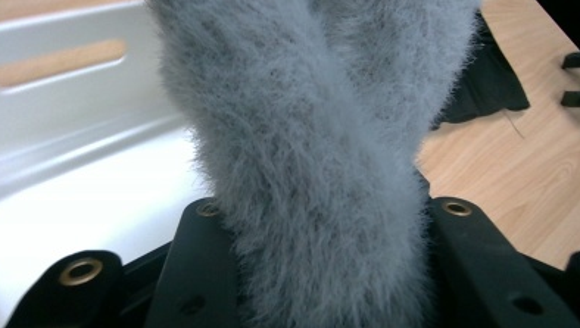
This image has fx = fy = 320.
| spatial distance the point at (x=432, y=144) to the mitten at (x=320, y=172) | 31.0 centimeters |
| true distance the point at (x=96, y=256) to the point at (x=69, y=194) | 18.4 centimeters |
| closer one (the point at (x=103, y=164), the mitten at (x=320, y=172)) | the mitten at (x=320, y=172) |
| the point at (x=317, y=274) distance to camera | 6.1 centimeters |
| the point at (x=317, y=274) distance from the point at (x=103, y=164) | 21.5 centimeters |
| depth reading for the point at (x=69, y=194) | 21.3 centimeters |
